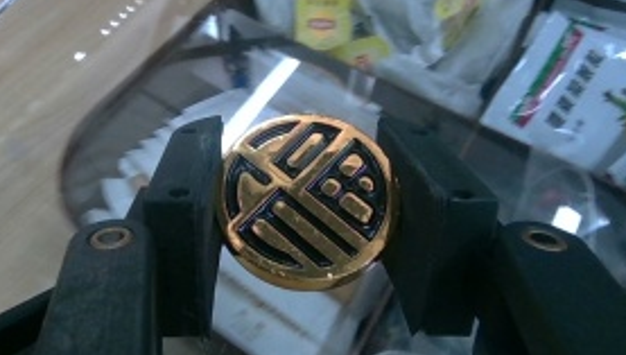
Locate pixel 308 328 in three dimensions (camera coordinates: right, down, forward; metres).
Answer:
(-0.002, 0.055, 0.184)

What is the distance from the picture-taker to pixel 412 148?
0.094 metres

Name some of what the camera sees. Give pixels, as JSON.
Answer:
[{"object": "clear lid", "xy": [114, 16]}]

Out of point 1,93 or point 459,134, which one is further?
point 1,93

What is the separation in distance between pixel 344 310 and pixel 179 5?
222 mm

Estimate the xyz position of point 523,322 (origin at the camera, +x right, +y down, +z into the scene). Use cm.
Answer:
(2.6, 1.8, 6.5)

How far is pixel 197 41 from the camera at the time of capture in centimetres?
21.6

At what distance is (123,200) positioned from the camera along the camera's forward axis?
197 mm

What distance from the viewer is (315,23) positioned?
248 mm

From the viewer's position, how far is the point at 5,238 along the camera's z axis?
0.217m

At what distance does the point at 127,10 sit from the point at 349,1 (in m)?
0.150

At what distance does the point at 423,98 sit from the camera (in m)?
0.212

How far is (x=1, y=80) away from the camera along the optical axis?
26.6 cm

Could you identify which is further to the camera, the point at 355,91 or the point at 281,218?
the point at 355,91

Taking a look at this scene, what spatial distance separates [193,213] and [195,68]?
0.535 ft

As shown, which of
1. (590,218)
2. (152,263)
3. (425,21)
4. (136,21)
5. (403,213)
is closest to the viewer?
(152,263)

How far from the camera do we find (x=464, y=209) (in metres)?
0.077

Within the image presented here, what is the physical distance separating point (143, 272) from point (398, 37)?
20.6 cm
